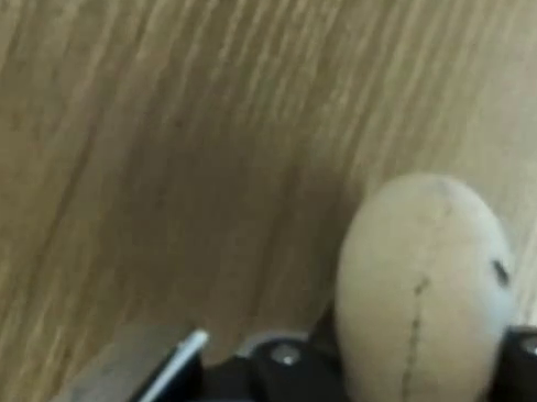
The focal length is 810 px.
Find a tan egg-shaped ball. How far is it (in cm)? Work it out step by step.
Pixel: (426, 272)
Edges: (334, 321), (503, 340)
Span in the image = √((503 − 334)² + (340 − 321)²) = 170 px
True span ≈ 2.8 cm
Distance from the camera = focal length × true span ÷ span in the image = 810 × 2.8 ÷ 170 = 13.3 cm
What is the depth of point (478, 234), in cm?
14.2
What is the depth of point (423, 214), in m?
0.142
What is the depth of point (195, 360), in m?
0.124
